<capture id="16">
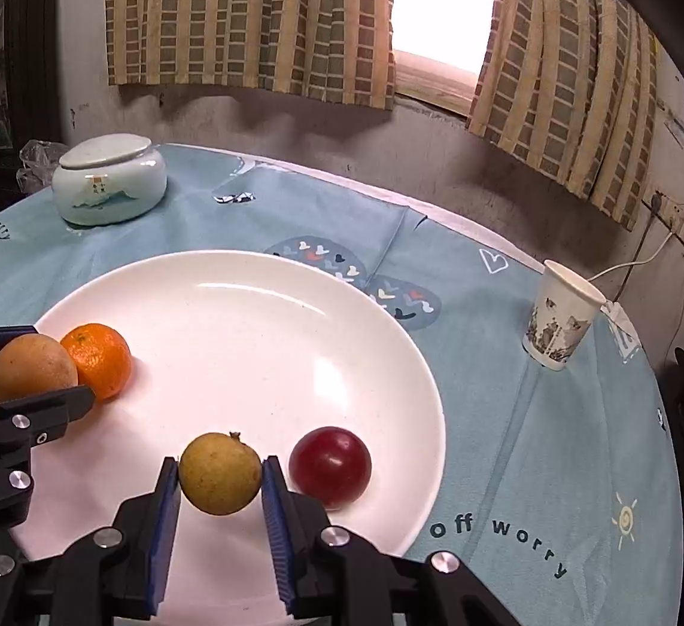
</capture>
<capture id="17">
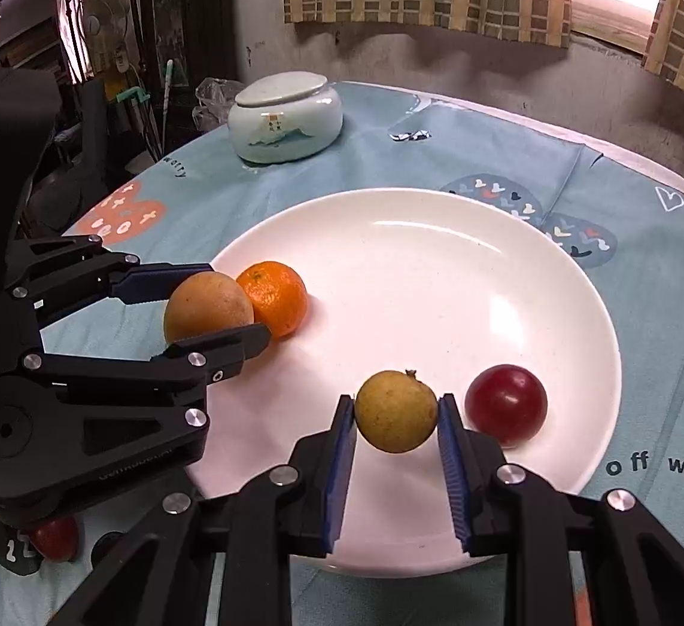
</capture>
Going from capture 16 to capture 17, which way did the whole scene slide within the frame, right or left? right
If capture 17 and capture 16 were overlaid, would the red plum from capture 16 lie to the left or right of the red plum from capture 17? left
